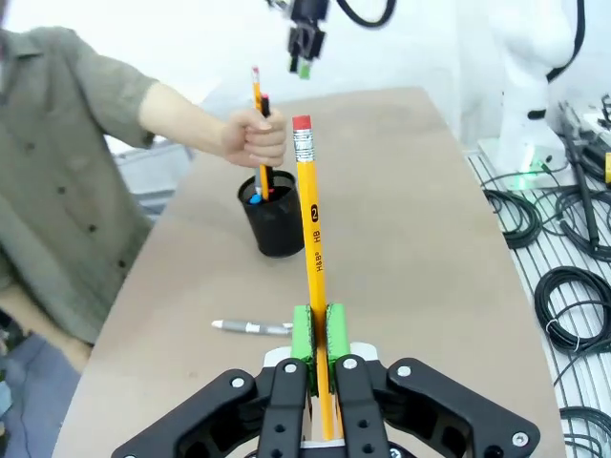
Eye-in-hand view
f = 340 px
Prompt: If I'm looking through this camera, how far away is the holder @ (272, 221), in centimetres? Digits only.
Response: 45

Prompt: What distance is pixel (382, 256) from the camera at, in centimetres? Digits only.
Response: 47

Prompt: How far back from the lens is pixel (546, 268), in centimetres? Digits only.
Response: 54

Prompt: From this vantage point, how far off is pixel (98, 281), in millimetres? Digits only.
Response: 621

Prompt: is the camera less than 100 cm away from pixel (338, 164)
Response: Yes

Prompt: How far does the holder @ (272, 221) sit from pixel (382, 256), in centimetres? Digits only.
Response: 16

